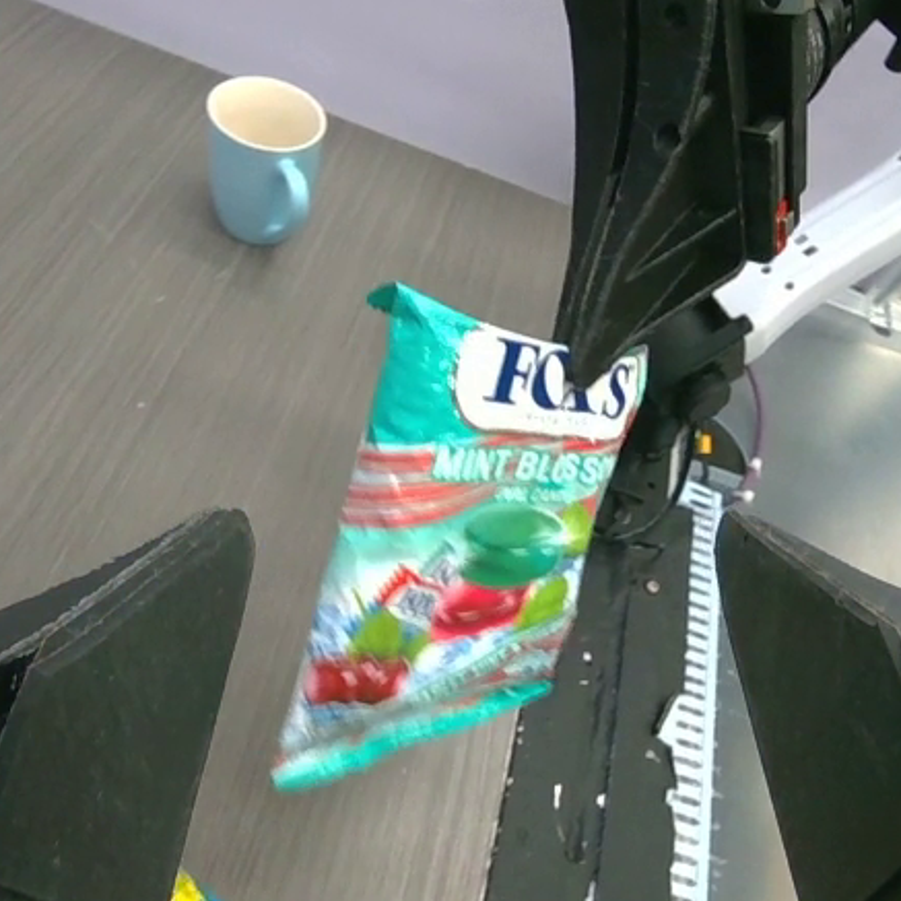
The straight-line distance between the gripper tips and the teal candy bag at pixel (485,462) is 9.9 centimeters.
